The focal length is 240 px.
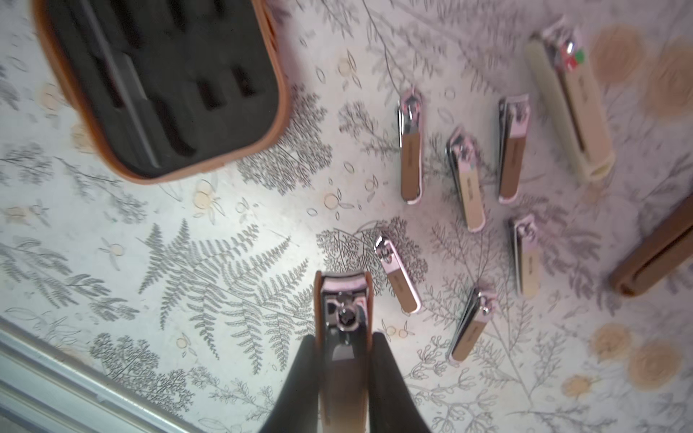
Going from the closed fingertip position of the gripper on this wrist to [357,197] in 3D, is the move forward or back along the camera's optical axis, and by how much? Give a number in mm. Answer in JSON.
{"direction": "forward", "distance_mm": 59}

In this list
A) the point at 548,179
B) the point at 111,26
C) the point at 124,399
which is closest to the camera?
the point at 111,26

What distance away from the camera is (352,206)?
6.12 inches

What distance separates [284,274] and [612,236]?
219mm

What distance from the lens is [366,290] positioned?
8.3cm

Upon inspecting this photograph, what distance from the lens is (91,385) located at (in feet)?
0.59

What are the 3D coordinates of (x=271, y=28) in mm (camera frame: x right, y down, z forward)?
(-37, -89, 126)

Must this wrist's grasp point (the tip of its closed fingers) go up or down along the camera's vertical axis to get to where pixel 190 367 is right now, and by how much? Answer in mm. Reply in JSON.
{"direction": "down", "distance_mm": 55}

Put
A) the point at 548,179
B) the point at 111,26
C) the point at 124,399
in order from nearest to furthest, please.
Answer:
the point at 111,26 → the point at 548,179 → the point at 124,399

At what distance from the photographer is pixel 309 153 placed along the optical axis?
0.488ft

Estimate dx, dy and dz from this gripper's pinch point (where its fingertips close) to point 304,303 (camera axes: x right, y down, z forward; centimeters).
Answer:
(-2.7, 0.8, 7.4)

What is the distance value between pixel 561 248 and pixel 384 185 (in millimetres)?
126

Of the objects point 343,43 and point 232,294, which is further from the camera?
point 232,294

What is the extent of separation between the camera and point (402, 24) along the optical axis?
134 millimetres

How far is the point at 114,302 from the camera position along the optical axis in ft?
0.55

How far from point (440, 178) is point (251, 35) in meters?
0.13

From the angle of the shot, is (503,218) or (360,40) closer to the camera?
(360,40)

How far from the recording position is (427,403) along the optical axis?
0.19 meters

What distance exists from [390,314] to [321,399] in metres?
0.09

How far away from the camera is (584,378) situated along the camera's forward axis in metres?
0.18

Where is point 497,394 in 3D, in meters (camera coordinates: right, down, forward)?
(0.118, 0.129, 0.185)

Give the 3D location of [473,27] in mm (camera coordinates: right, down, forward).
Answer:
(73, -97, 135)

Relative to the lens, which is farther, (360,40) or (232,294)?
(232,294)

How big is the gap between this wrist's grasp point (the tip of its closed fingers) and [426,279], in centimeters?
9.1

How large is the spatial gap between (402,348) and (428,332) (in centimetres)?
2.2

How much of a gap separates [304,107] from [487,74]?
0.351 feet

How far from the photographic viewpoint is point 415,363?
0.589ft
